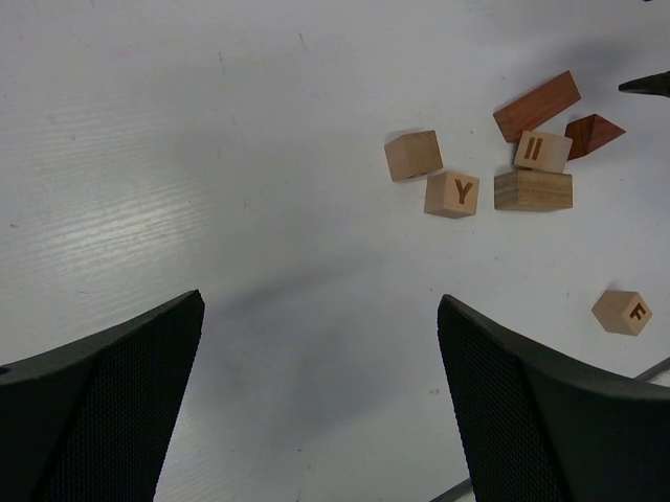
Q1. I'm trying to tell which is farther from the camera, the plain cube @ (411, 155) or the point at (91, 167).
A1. the plain cube @ (411, 155)

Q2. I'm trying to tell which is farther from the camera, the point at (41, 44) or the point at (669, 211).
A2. the point at (669, 211)

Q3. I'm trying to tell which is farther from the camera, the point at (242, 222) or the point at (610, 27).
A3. the point at (610, 27)

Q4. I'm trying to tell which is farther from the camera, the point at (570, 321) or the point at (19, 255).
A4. the point at (570, 321)

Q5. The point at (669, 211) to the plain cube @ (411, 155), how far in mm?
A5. 329 mm

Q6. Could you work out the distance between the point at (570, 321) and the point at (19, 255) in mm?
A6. 441 mm

